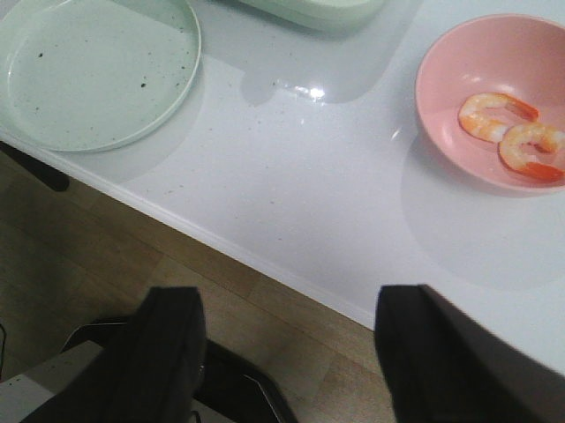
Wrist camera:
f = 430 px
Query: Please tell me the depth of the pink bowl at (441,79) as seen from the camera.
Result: Its depth is about 13 inches.
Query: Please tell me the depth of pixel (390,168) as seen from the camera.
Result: Its depth is about 13 inches.
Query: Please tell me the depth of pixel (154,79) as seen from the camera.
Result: Its depth is about 15 inches.
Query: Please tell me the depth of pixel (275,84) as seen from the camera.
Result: Its depth is about 15 inches.
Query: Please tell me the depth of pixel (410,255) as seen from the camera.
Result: Its depth is about 12 inches.
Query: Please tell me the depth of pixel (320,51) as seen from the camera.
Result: Its depth is about 15 inches.
